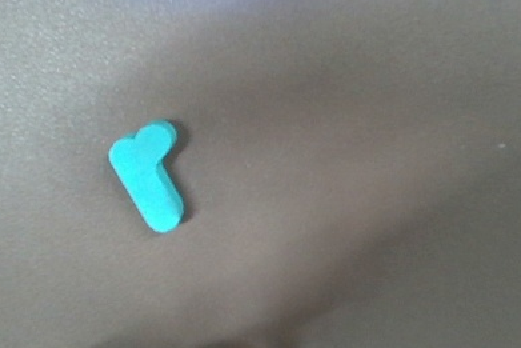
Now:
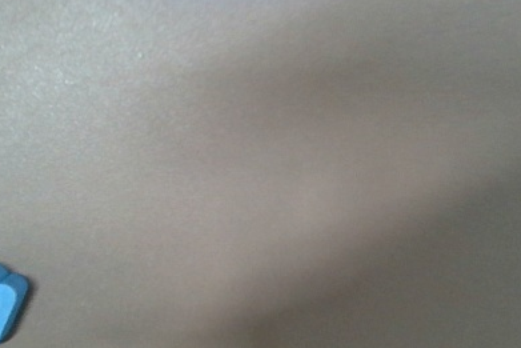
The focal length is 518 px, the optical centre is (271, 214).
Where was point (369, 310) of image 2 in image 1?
[342, 62]
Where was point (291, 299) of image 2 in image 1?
[234, 53]
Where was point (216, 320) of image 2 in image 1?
[134, 95]
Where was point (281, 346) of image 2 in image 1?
[228, 128]
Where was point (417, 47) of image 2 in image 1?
out of view
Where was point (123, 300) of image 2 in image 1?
[0, 75]
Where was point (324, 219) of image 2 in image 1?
out of view
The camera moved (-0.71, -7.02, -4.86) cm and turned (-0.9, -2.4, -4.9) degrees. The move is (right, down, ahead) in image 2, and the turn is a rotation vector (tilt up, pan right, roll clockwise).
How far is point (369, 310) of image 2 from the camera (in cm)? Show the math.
In image 1: (342, 62)
Lens distortion: small
Corrected for the turn = (342, 62) rotated by (0.9, 2.4, 4.9) degrees = (378, 60)
Parallax in y = 60 - 310 = -250 px
Pixels from centre = 60 - 214 = -154 px
Depth = (focal length * move down - pixels from centre * move ahead) / parallax = (518 * (-7.02) - (-154) * (-4.86)) / (-250) = (-3636.36 - 748.44) / (-250) = -4384.8 / (-250) = 17.5 cm
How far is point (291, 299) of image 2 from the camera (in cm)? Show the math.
In image 1: (234, 53)
Lens distortion: small
Corrected for the turn = (234, 53) rotated by (0.9, 2.4, 4.9) degrees = (270, 43)
Parallax in y = 43 - 299 = -256 px
Pixels from centre = 43 - 214 = -171 px
Depth = (focal length * move down - pixels from centre * move ahead) / parallax = (518 * (-7.02) - (-171) * (-4.86)) / (-256) = (-3636.36 - 831.06) / (-256) = -4467.42 / (-256) = 17.5 cm
